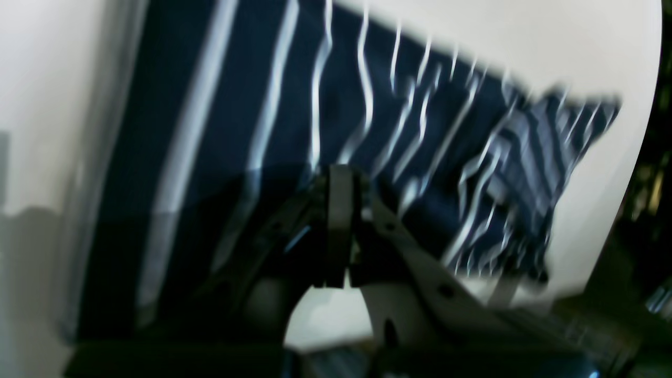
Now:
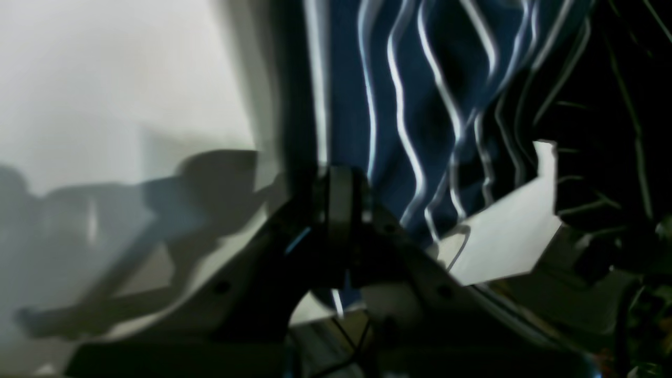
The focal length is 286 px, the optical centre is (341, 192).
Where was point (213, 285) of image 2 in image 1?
on the gripper
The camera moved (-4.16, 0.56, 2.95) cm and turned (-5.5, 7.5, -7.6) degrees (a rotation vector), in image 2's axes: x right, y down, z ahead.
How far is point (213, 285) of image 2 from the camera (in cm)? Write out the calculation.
Same point in image 1: it moves with the camera, so can't triangulate
Estimated depth ≈ 6.4 cm
